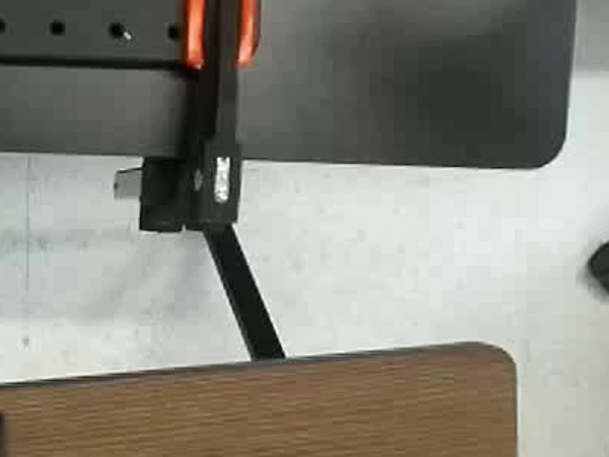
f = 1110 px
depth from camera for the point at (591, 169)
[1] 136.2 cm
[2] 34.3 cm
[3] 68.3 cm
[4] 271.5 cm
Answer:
1
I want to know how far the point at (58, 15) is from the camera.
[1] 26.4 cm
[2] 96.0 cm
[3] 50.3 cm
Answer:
3
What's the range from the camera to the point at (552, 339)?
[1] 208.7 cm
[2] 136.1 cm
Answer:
2
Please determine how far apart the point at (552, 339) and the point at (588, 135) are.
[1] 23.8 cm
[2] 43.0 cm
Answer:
1
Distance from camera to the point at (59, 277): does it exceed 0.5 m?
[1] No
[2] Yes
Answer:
2
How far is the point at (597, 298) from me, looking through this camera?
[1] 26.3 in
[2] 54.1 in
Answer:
2
